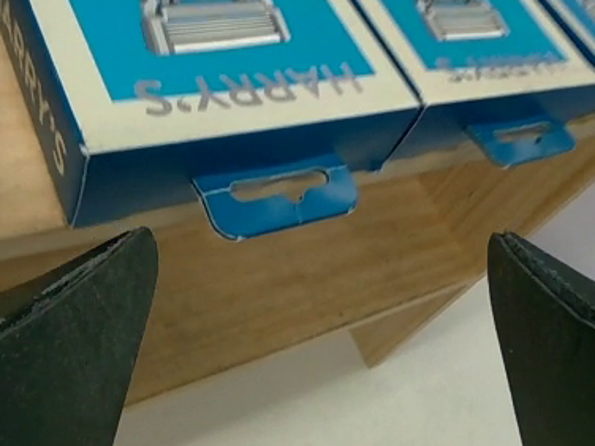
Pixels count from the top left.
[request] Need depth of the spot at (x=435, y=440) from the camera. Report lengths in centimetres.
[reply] about 66.3 cm
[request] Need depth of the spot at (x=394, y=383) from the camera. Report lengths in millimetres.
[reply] about 683 mm
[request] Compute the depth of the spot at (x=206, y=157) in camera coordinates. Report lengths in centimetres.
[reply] about 17.0 cm
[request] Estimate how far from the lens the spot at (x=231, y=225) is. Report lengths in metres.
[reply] about 0.172 m
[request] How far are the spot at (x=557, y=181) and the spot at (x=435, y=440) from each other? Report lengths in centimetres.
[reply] about 35.1 cm
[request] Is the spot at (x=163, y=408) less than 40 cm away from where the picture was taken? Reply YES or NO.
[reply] NO
